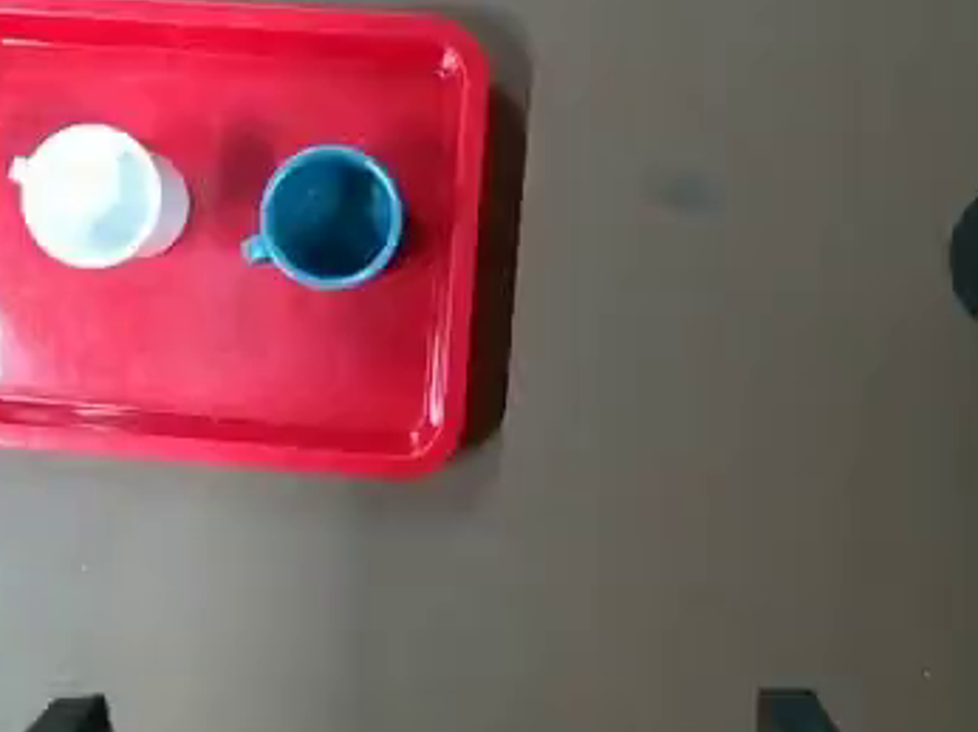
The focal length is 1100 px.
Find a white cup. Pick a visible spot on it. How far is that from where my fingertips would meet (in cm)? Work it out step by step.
Where the fingertips would meet: pixel (444, 702), depth ≈ 15.6 cm
White cup: pixel (108, 202), depth ≈ 58.7 cm
Ahead = object depth - fingertip depth = 58.7 - 15.6 = 43.1 cm
Right of the fingertips ≈ -20.4 cm
Down from the fingertips ≈ -11.7 cm
Total distance = √(ahead² + right² + down²) = √(43.1² + (-20.4)² + (-11.7)²) = 49.1 cm
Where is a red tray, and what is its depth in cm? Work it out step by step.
Location: (190, 354)
Edges: (175, 457), (206, 3)
Apparent size = √((206 - 175)² + (457 - 3)²) = 455 px
Real size ≈ 26.1 cm
Depth = focal length × real size / apparent size = 1100 × 26.1 / 455 = 63.1 cm
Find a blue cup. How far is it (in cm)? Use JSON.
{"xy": [334, 216], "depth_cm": 64.9}
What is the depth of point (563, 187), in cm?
64.9
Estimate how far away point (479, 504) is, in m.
0.66
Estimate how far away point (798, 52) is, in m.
0.64
